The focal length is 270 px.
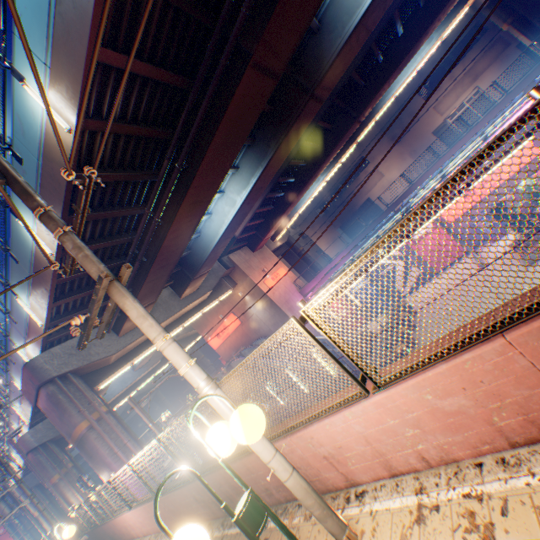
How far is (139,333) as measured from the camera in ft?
58.4

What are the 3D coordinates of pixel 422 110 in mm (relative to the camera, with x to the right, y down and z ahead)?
(20359, -21261, 36094)

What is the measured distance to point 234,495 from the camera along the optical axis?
17.2 feet

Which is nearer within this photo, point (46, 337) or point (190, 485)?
point (190, 485)

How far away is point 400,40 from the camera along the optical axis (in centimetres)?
1858

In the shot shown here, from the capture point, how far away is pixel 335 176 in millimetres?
44000

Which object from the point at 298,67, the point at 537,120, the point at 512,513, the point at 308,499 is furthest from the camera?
the point at 298,67

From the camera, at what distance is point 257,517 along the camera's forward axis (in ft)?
6.32

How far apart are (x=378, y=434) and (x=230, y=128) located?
31.9 feet

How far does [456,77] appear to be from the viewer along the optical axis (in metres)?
33.5

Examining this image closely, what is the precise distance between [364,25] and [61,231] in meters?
14.0

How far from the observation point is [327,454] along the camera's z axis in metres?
3.63

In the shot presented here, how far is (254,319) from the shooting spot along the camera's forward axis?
2916cm

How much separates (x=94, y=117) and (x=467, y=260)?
81.2ft

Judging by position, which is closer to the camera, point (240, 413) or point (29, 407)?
point (240, 413)

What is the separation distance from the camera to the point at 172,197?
10.9m

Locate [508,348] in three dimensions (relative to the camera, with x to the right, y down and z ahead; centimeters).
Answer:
(195, 64, 221)

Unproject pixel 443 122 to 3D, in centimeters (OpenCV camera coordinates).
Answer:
(2296, -1949, 3575)

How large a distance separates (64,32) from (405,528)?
34.5 feet

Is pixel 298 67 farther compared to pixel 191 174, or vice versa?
pixel 298 67

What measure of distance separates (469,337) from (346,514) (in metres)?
2.85

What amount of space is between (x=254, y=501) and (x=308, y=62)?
1473cm

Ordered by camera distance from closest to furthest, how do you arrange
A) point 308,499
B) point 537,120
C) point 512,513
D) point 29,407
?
point 537,120, point 512,513, point 308,499, point 29,407
